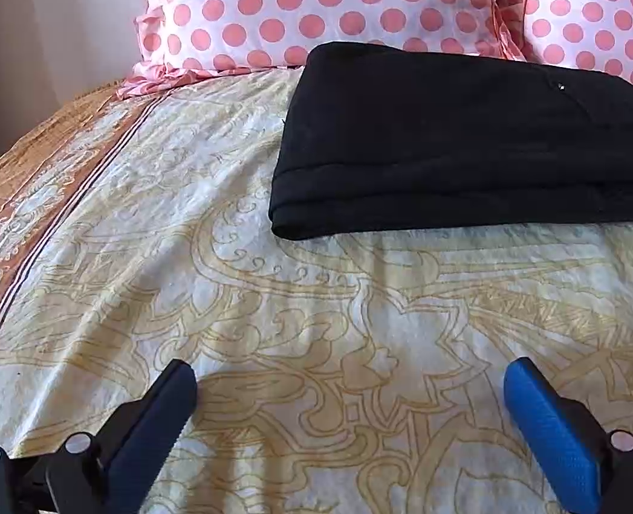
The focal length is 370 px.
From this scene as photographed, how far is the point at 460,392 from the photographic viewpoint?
0.11 meters

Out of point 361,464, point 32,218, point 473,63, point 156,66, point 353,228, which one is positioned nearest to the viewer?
point 361,464

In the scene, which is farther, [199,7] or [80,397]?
[199,7]

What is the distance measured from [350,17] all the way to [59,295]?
0.38m

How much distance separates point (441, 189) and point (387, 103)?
0.10 meters

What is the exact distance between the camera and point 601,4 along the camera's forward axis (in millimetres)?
274

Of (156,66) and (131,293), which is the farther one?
(156,66)

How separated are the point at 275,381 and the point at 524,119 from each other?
22.4cm

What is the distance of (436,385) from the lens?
11.1 centimetres

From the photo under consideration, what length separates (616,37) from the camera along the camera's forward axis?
28.8 cm

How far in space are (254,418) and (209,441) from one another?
0.054ft

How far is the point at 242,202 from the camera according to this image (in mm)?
193

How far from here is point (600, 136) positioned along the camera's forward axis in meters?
0.20

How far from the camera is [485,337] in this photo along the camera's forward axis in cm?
12.1

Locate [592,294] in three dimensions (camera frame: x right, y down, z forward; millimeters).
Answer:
(118, 16, 127)

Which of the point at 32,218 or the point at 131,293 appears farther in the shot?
the point at 32,218

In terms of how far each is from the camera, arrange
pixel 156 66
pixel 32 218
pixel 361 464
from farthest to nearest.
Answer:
pixel 156 66
pixel 32 218
pixel 361 464

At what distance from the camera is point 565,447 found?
0.06m

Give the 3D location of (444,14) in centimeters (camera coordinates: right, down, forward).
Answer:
(13.7, -27.7, 33.7)

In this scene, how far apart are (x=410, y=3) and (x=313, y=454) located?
1.390 ft

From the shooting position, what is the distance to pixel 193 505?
0.283ft

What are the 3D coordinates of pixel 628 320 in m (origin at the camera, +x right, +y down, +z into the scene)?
(0.130, 0.027, 0.114)

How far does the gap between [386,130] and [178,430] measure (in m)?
0.18
